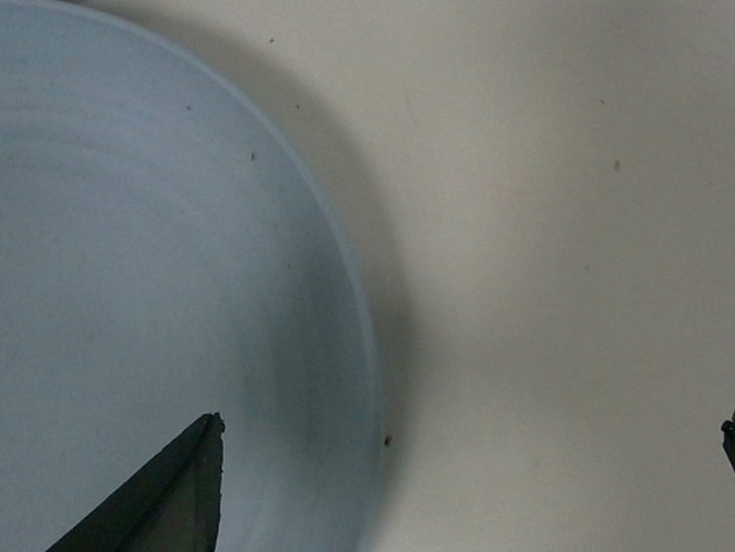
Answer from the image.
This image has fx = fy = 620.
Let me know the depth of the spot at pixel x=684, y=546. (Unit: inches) 6.0
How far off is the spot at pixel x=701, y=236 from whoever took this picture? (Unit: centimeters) 16.9
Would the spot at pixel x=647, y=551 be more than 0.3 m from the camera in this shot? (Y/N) N
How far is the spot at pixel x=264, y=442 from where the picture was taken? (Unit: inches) 6.3
